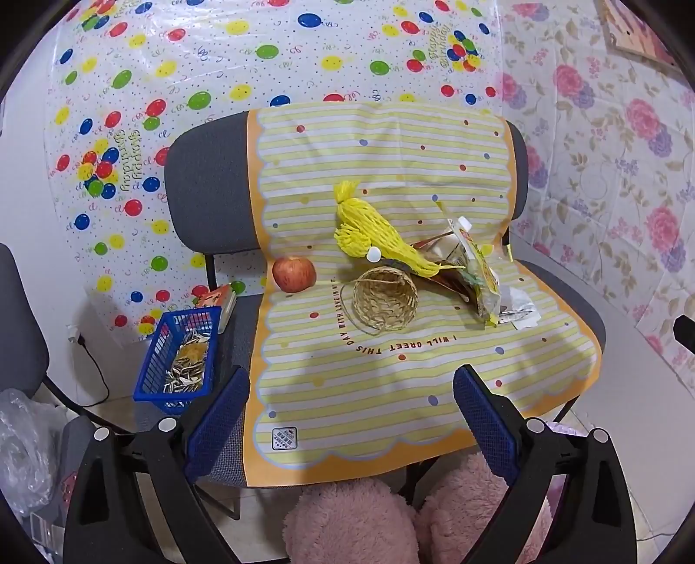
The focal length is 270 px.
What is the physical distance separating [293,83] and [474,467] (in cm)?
75.5

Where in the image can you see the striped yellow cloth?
[390, 382]

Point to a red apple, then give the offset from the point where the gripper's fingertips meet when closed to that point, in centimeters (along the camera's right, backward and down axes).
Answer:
(293, 272), offset (-10.2, -35.2, -7.7)

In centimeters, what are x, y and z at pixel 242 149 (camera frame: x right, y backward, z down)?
(-19.7, -41.1, -27.0)

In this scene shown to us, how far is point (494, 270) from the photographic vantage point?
1.764 ft

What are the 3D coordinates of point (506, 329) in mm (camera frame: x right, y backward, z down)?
(256, -383, 54)

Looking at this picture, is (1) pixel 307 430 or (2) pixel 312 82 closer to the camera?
(1) pixel 307 430

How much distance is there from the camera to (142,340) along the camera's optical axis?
64.9 centimetres

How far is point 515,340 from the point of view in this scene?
1.178ft

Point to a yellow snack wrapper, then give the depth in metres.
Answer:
(481,272), 0.335 metres

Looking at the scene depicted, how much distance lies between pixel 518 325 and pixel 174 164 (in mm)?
698

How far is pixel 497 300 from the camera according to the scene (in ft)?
1.123

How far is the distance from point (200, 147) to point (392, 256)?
1.363ft

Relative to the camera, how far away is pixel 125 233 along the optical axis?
479 millimetres

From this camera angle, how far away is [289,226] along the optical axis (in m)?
0.480

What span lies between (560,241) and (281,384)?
2.751 ft

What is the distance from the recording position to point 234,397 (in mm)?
93

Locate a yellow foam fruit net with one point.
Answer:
(378, 233)

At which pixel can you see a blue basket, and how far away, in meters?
[178, 359], 0.320 meters

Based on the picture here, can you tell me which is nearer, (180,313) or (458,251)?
(180,313)

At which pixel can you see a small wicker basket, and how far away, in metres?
[384,297], 0.421 metres

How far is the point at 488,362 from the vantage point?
328 millimetres
